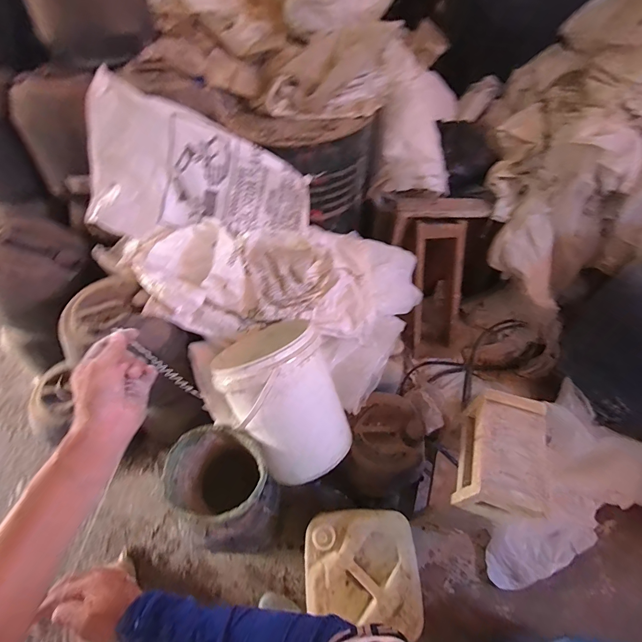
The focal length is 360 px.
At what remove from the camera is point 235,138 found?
1.046m

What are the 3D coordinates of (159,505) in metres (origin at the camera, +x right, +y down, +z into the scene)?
(-0.595, 0.681, 1.313)

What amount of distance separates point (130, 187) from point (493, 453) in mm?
1216

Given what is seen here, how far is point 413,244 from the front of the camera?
1.394 metres

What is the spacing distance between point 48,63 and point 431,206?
1.350 metres

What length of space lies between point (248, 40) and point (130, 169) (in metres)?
0.694

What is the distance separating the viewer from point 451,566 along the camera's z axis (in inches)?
48.00

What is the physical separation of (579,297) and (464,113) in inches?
37.67

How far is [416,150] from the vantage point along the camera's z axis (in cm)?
130.7

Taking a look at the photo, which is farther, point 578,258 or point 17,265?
point 578,258

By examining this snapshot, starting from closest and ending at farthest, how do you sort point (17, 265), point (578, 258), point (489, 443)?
point (489, 443), point (17, 265), point (578, 258)

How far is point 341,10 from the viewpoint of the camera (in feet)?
3.962

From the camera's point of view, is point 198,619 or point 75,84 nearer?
point 198,619

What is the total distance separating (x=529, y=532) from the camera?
124.4cm

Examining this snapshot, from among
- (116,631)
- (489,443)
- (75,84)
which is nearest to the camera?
(116,631)

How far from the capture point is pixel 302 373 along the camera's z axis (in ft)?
2.883

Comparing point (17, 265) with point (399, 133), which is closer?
point (17, 265)

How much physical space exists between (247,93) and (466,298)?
4.039 ft

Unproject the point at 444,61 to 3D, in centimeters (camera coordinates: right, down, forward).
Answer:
(58.9, -124.2, 170.8)

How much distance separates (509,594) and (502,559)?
0.098 m

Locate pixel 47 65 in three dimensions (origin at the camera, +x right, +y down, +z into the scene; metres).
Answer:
(-0.840, -0.783, 1.095)

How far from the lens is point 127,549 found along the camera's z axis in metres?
1.242

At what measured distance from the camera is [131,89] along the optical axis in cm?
94.7
